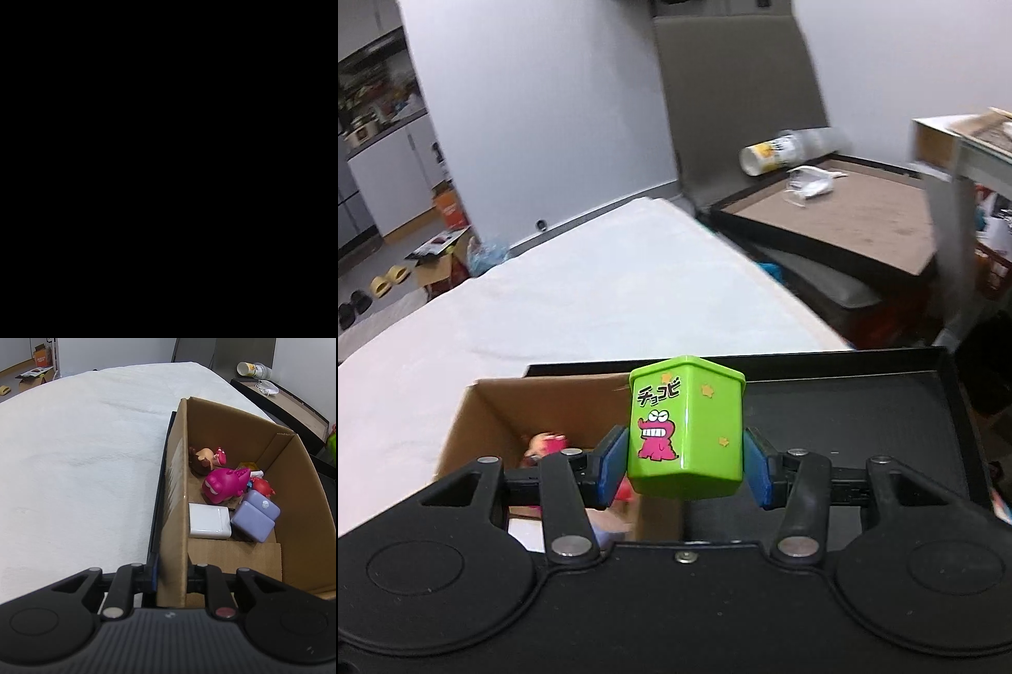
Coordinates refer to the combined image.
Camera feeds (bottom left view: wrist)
Prompt: Measure how much further back pixel (259, 467) is relative to the cardboard box at (301, 503). Roughly is fine. Tell me briefly.
Response: 7 centimetres behind.

Prompt: Which one is less deep in the scene, pixel (261, 416) or pixel (33, 387)? Tell me briefly.
Response: It looks like pixel (261, 416) is nearer.

Prompt: Estimate depth: pixel (122, 554). Roughly is fine. Tell me briefly.
Response: Close to 18 centimetres.

Prompt: quick check: pixel (113, 388) or pixel (303, 477) closer to cam? Tell me briefly.
Response: Pixel (303, 477) is closer to the camera.

Prompt: So how far away from us is pixel (133, 508) in this picture? Roughly is fine. Tell me briefly.
Response: The camera is 21 centimetres from pixel (133, 508).

